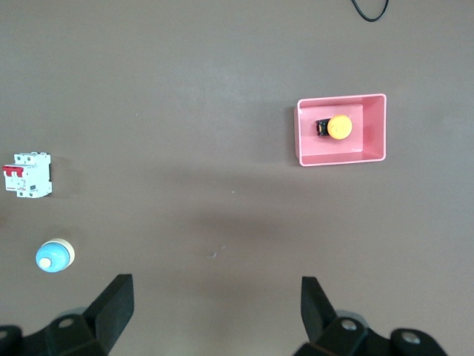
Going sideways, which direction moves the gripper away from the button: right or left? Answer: Left
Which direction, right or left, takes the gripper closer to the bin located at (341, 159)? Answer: Right
